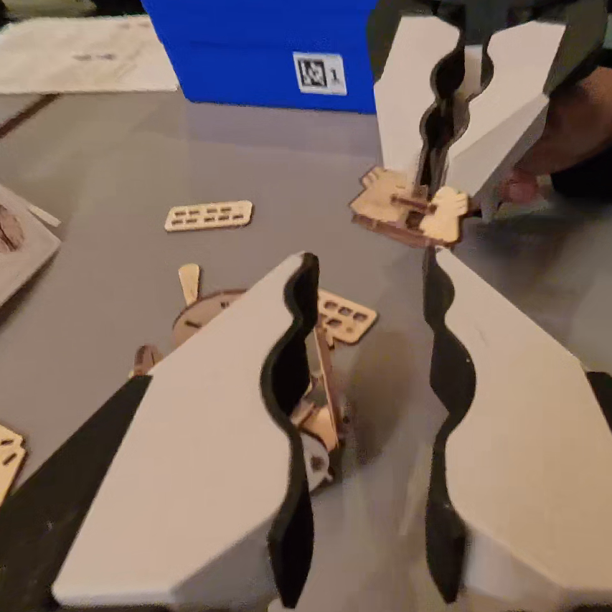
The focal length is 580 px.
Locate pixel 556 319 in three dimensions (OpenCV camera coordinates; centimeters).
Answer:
(12.4, 0.7, 27.1)

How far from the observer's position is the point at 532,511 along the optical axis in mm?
69

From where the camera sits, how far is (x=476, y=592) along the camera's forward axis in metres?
0.07

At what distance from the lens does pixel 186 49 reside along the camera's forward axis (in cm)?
48.7

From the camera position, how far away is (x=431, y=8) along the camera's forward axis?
0.755 feet

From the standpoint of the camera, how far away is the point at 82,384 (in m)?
0.29

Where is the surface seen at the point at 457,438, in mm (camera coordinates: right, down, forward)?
(22, 19, 80)

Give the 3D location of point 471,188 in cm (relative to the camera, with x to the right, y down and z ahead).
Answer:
(5.3, -3.7, 17.6)

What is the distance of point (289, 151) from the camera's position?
1.438 ft

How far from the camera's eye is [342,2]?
1.326 ft

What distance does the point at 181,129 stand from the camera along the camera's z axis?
49.2 centimetres

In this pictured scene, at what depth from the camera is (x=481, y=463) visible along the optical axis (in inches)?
3.00
